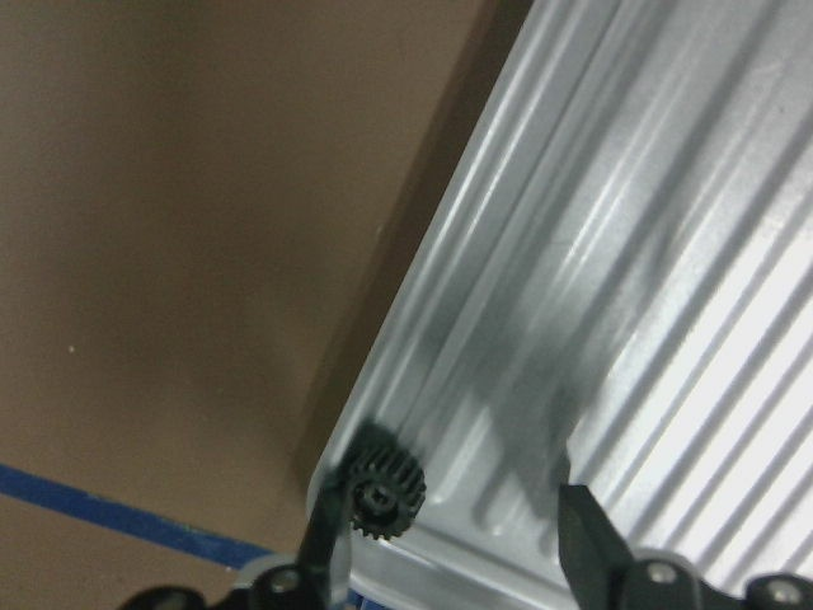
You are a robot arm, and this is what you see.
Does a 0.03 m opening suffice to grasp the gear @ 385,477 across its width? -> yes
